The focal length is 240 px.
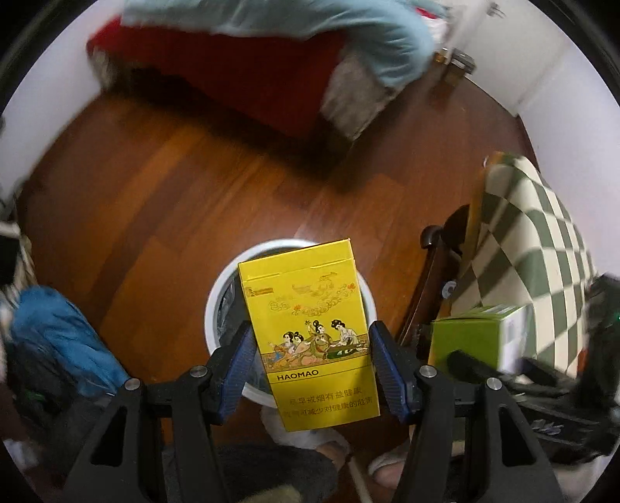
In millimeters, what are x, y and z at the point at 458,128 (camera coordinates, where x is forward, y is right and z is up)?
(1027, 841, 780)

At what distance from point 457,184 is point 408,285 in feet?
1.84

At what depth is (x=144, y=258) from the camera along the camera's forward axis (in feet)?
1.88

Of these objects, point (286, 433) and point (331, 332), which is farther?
point (286, 433)

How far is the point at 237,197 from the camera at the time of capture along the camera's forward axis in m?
0.67

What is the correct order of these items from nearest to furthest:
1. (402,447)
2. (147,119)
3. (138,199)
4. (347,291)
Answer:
(347,291) < (402,447) < (138,199) < (147,119)

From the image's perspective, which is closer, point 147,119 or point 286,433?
point 286,433

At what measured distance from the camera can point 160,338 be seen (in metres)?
0.52

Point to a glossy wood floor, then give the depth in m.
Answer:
(186, 201), 0.644 m

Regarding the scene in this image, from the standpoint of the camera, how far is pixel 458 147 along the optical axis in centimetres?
95.7

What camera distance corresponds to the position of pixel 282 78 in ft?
1.62

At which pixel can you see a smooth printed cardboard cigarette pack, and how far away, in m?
(310, 333), 0.112 m

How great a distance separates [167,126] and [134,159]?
0.20m

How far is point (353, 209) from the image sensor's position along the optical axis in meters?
0.72

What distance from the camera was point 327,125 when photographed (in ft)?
2.00

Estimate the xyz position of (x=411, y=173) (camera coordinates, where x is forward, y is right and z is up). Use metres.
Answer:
(0.818, 0.380, 0.344)

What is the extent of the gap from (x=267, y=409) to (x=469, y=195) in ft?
3.59

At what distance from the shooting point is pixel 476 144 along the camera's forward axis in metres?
1.02

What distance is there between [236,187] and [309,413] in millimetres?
692
